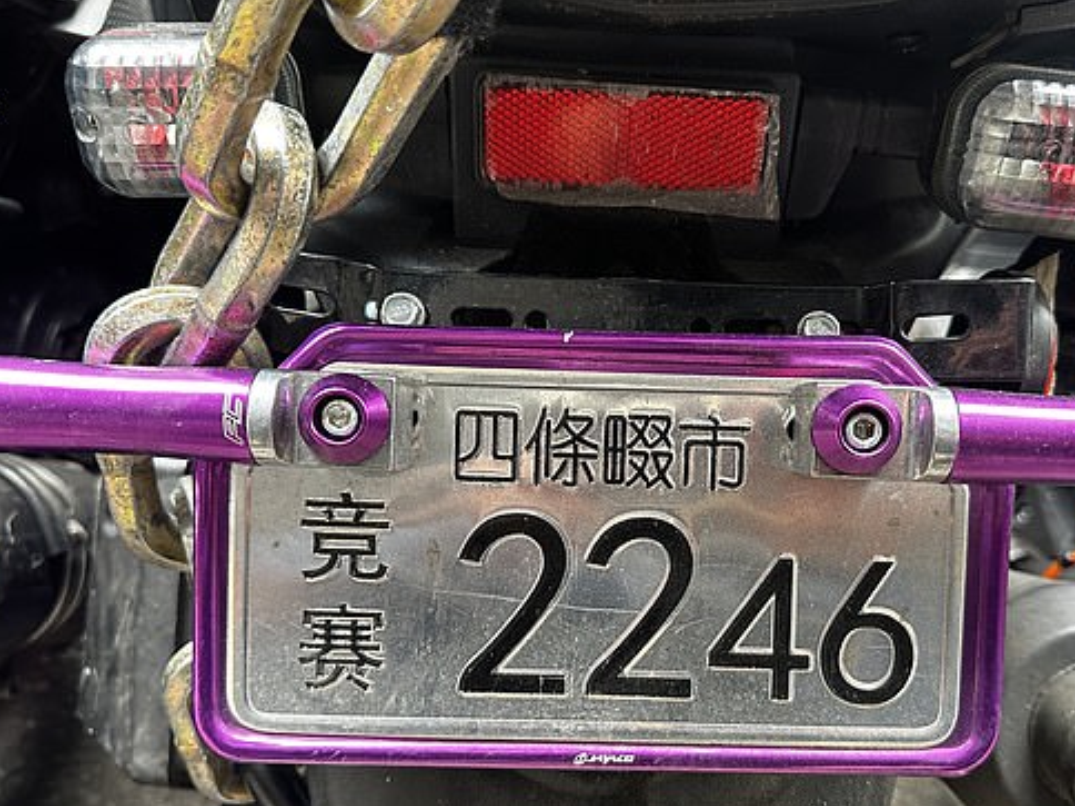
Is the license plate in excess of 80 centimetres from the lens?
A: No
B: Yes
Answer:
A
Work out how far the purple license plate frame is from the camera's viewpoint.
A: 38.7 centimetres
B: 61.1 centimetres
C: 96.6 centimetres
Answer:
A
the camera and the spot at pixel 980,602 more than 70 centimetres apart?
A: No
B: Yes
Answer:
A
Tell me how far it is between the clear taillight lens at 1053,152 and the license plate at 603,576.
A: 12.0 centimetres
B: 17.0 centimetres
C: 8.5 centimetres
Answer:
B
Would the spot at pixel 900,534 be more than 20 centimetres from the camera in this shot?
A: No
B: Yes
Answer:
B
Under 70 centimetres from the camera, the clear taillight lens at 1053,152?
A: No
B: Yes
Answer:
B
